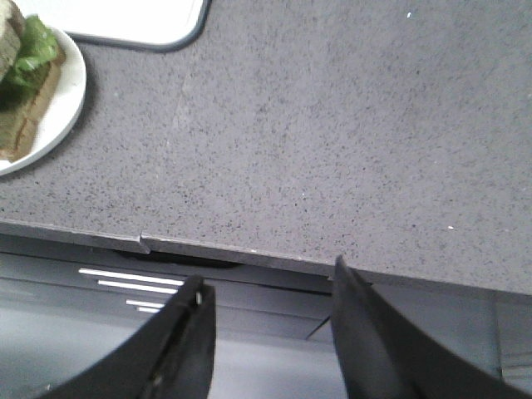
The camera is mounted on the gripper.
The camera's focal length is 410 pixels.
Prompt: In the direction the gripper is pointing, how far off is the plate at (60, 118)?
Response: 283 mm.

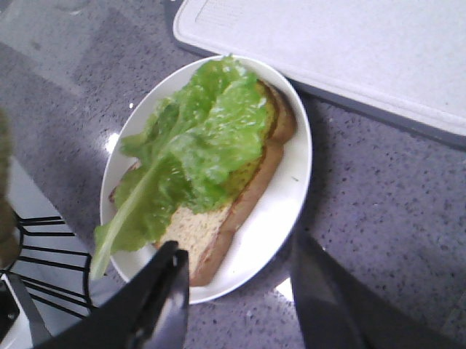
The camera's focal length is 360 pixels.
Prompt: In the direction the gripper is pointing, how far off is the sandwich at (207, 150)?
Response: 104 mm.

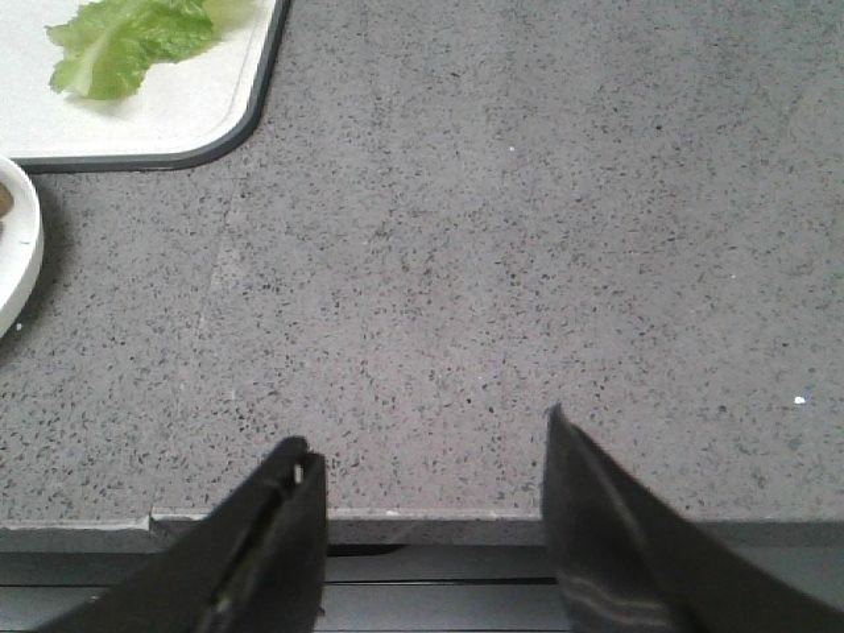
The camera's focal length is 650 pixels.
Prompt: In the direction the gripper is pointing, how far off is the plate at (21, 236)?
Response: 225 mm.

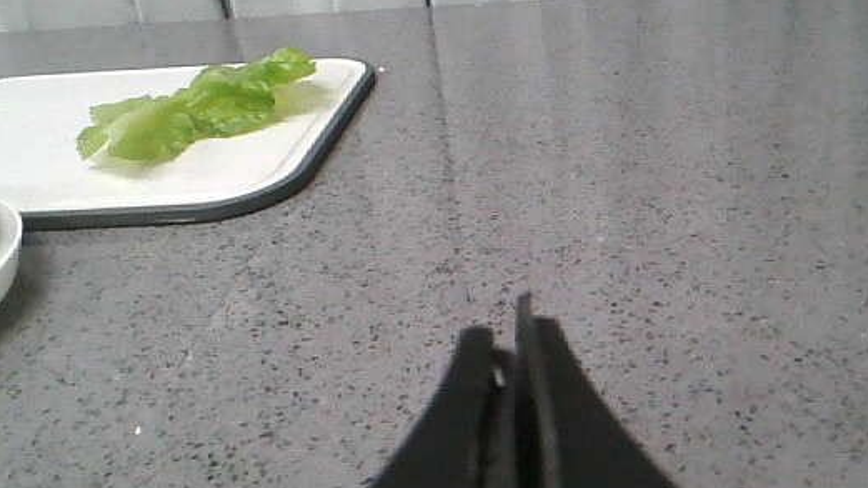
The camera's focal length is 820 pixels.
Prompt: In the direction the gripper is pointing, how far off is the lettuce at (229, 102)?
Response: 363 mm.

